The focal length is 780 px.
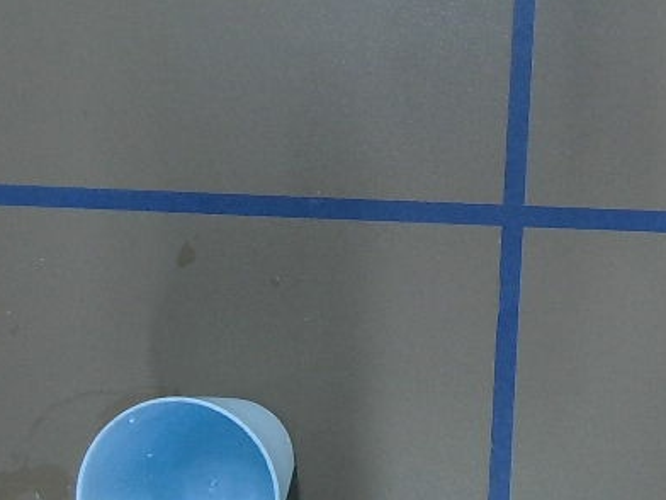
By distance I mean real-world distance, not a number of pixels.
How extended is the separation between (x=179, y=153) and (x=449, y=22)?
14.3cm

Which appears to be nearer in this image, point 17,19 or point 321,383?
point 321,383

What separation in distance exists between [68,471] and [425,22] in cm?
27.5

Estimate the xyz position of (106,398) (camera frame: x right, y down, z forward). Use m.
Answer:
(-0.109, 0.072, 0.387)

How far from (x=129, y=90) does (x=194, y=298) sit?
0.104 meters

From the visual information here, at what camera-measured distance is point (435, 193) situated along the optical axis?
1.216 feet

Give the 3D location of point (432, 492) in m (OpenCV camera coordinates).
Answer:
(0.047, 0.115, 0.362)

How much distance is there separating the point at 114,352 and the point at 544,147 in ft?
0.747

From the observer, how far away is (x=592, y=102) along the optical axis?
0.364m

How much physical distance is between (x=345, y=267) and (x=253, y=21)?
0.125m

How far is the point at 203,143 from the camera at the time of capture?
1.271ft

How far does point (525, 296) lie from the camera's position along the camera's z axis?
362 mm

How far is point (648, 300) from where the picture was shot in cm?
35.4

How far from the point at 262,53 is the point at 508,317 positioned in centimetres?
17.1

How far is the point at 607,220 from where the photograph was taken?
359mm

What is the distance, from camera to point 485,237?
36.6 centimetres

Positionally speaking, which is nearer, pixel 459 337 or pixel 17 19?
pixel 459 337

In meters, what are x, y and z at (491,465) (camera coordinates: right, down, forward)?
(0.075, 0.101, 0.359)

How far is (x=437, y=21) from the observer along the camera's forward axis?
37.6cm

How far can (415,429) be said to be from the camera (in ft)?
1.197
